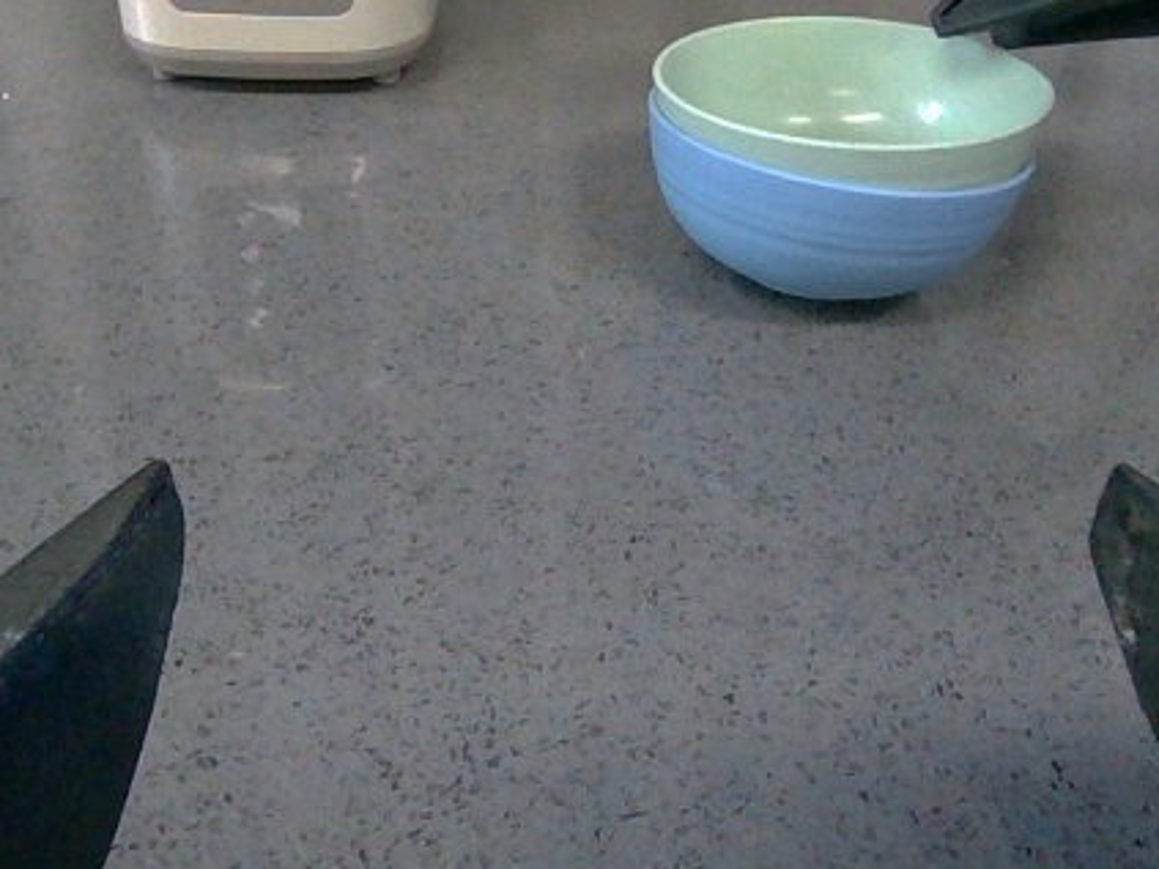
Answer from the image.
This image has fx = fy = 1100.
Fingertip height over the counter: 14.4 centimeters
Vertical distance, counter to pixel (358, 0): 5.2 centimeters
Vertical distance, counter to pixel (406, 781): 0.0 centimeters
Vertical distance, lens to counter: 21.7 centimeters
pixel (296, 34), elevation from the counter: 3.6 centimeters
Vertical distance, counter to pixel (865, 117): 3.9 centimeters
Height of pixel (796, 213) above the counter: 5.5 centimeters
